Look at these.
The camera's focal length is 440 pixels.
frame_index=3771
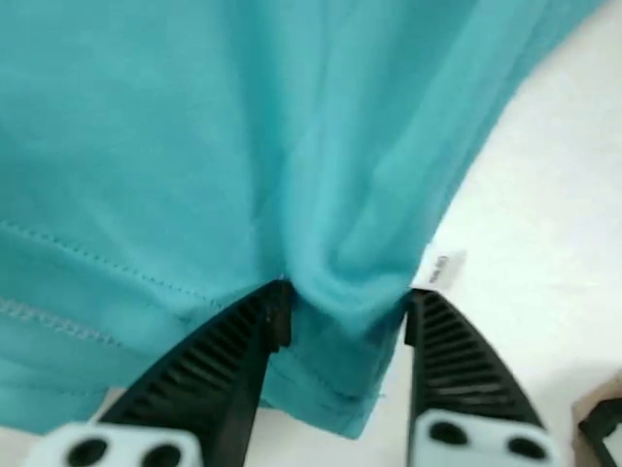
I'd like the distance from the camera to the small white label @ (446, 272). That's 5.1 in.
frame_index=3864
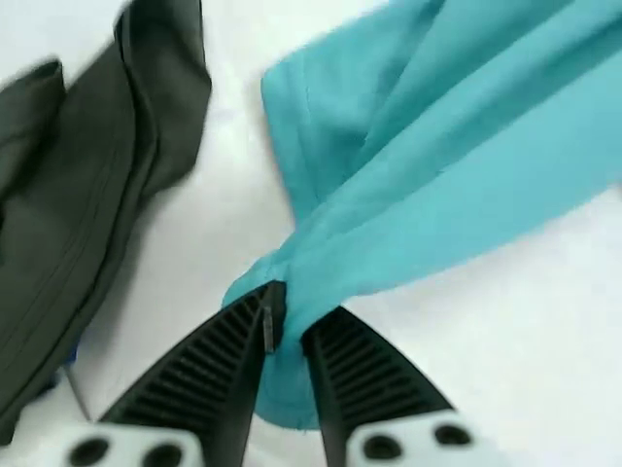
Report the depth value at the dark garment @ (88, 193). Depth: 8.1 in.
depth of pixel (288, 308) 4.8 in or so.
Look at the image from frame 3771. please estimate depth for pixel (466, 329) Estimated at 4.0 in.
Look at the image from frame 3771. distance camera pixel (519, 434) 2.9 in.
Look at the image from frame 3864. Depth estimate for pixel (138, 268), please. About 9.3 in.
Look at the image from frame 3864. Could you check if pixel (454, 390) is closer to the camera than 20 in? Yes.
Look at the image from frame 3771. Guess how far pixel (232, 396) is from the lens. 3.4 in from the camera.
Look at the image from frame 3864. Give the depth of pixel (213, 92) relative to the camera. That's 8.2 in.
